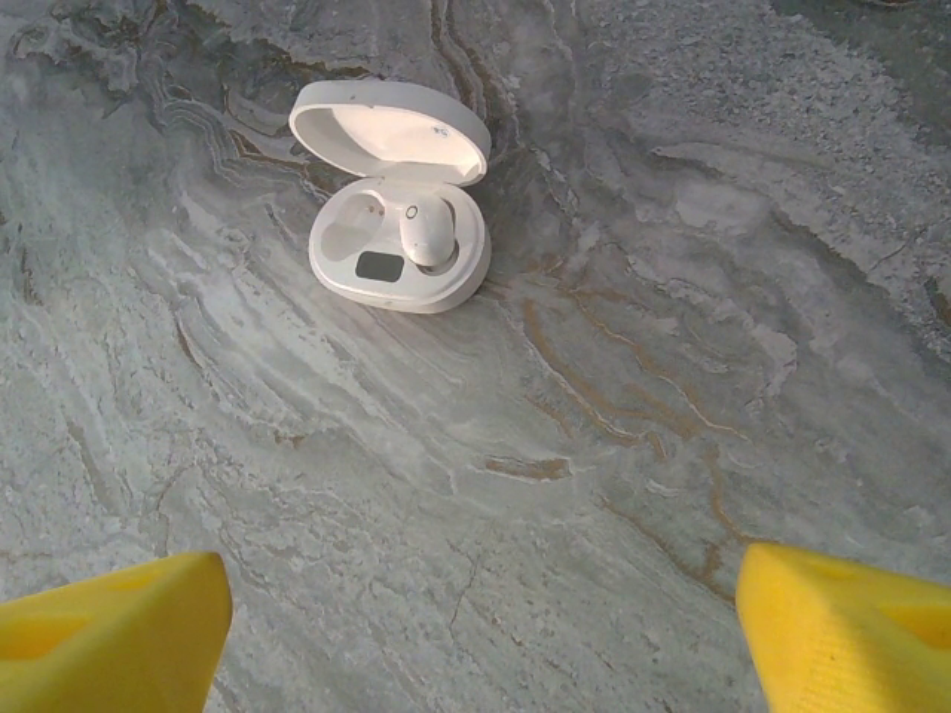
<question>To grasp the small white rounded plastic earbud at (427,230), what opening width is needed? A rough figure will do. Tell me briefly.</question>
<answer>15 millimeters or so.</answer>
